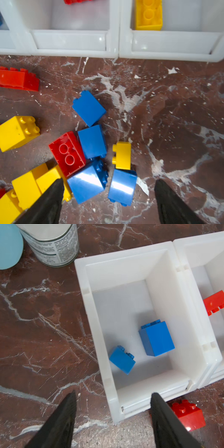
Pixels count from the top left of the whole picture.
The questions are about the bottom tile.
- Left or right of the gripper: the white containers seen at (x=130, y=255)?
- right
- how far ahead of the gripper tips is the white containers seen at (x=130, y=255) along its axis
Report lengths in inches.
- 4.5 in
